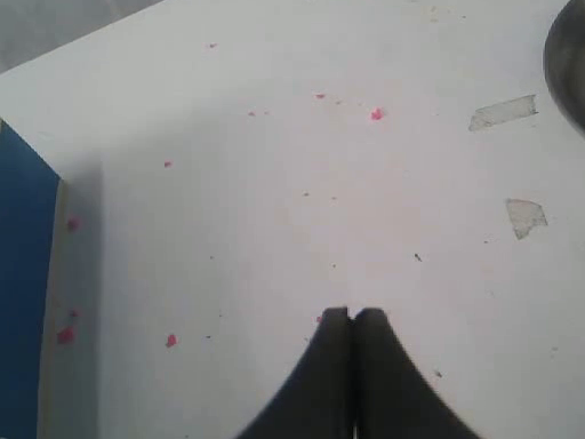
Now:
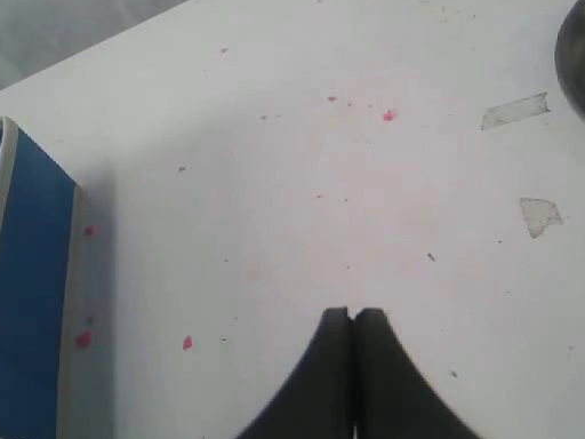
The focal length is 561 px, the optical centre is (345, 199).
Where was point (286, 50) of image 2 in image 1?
[275, 47]
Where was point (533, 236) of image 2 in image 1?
[518, 237]
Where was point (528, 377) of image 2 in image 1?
[512, 378]
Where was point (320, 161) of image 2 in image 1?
[308, 159]
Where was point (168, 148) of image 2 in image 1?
[154, 143]
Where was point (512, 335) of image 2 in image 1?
[496, 336]
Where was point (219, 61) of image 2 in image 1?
[208, 56]
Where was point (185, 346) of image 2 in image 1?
[169, 344]
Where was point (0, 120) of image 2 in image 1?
out of view
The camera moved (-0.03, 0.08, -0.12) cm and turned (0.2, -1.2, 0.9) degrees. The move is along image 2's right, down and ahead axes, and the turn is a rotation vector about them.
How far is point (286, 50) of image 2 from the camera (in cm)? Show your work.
Match in image 1: (275, 47)
Lens distortion: small
Without the rotation = (275, 47) rotated by (-0.2, 1.2, -0.9) degrees = (285, 50)
Shift in x = 285 - 286 = -1 px, too small to triangulate
Estimated depth ≈ 53.1 cm
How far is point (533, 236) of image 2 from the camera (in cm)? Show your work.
Match in image 1: (518, 237)
Lens distortion: small
Without the rotation = (518, 237) rotated by (-0.2, 1.2, -0.9) degrees = (532, 236)
Shift in x = 532 - 533 = -1 px, too small to triangulate
Estimated depth ≈ 34.9 cm
